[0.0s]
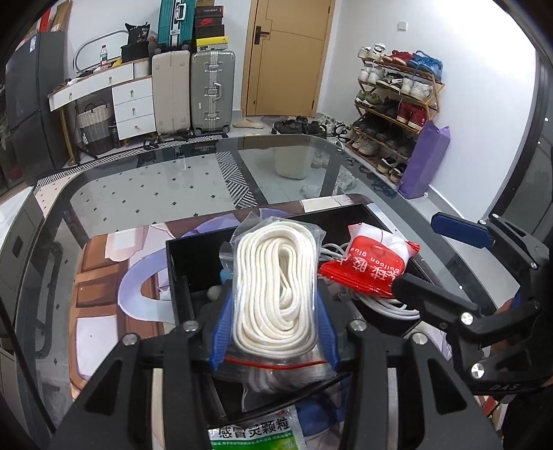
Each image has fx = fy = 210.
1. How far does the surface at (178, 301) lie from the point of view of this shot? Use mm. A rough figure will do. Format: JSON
{"result_mm": 108}
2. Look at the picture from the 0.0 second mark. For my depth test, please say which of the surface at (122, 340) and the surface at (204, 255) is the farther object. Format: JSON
{"result": "surface at (204, 255)"}
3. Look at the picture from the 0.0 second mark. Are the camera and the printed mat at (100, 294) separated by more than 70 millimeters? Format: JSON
{"result": true}
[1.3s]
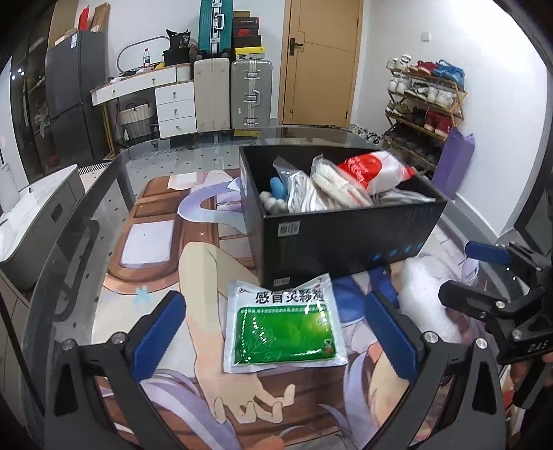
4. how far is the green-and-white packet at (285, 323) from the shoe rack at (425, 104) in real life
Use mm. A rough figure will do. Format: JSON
{"result_mm": 1721}
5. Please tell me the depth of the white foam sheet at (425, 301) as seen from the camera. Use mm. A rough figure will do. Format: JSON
{"result_mm": 130}
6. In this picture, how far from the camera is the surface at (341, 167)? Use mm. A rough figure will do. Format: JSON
{"result_mm": 205}
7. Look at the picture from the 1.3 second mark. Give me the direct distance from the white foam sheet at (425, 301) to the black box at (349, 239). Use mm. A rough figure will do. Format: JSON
{"result_mm": 85}
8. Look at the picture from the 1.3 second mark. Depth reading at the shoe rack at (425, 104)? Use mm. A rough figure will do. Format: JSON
{"result_mm": 1044}
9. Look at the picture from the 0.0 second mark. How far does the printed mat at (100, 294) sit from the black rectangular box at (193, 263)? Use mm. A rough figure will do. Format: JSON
{"result_mm": 127}
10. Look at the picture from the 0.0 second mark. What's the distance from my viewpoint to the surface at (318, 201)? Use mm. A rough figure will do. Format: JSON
{"result_mm": 311}
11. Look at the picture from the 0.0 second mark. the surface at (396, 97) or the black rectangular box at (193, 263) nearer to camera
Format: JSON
{"result": "black rectangular box at (193, 263)"}
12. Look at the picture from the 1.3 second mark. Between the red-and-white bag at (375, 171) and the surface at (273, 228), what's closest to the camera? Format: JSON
{"result": "surface at (273, 228)"}
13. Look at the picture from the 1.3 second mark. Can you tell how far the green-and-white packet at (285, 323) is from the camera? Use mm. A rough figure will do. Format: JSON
{"result_mm": 130}
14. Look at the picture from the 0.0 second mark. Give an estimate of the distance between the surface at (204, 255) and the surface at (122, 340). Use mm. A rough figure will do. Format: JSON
{"result_mm": 97}
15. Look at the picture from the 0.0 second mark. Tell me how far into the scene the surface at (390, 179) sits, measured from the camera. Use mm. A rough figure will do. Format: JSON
{"result_mm": 1379}
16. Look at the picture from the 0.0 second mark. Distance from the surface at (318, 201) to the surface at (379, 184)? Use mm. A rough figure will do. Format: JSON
{"result_mm": 202}
